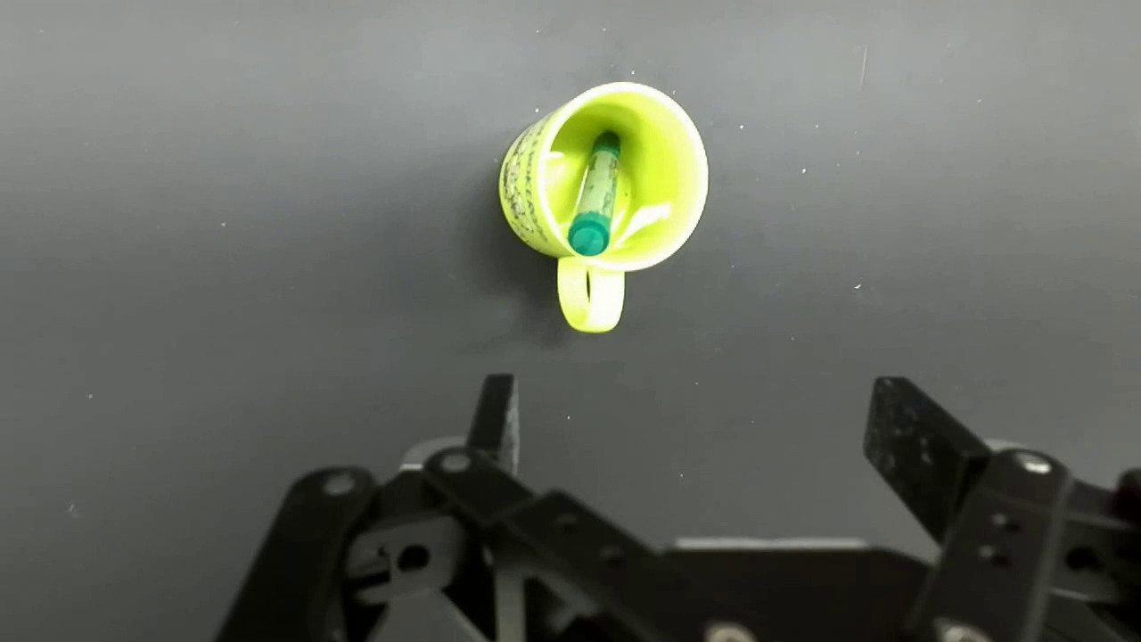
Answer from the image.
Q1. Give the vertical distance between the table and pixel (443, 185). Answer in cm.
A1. approximately 0.0 cm

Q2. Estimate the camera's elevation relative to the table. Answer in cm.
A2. approximately 38.6 cm

